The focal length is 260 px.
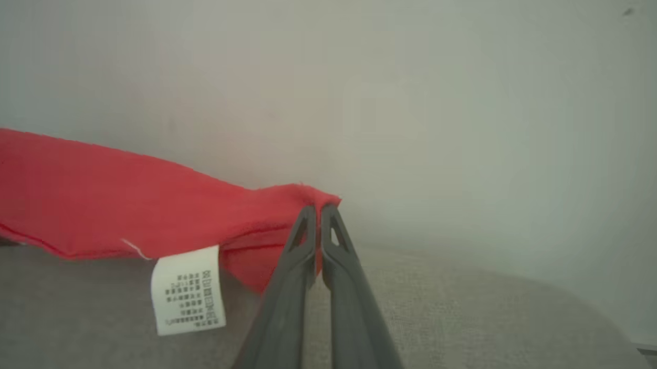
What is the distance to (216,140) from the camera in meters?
0.307

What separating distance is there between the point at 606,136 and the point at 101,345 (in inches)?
17.57

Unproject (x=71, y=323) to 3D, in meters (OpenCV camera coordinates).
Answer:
(-0.127, 0.068, 0.114)

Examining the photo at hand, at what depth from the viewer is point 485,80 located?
0.810ft

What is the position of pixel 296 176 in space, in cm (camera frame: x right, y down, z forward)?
(-4.1, -1.0, 32.5)

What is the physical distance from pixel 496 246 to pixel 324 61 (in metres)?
0.345

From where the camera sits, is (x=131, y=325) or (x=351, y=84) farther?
(x=351, y=84)

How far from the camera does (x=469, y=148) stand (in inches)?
11.19

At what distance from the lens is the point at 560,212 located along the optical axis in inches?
12.75

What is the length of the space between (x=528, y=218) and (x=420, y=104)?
0.730 ft

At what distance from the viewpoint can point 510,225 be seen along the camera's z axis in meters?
0.342

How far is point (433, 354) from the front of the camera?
0.141m

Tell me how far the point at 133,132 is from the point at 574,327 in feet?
1.590

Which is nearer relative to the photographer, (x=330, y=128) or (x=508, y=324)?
(x=508, y=324)

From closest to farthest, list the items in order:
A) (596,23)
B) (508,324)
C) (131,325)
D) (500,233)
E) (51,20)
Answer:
(131,325)
(508,324)
(596,23)
(51,20)
(500,233)

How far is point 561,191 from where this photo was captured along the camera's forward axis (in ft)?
0.998

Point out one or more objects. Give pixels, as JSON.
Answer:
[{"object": "white care label", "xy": [189, 288]}, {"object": "garment", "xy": [96, 202]}]

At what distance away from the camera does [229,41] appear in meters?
0.249
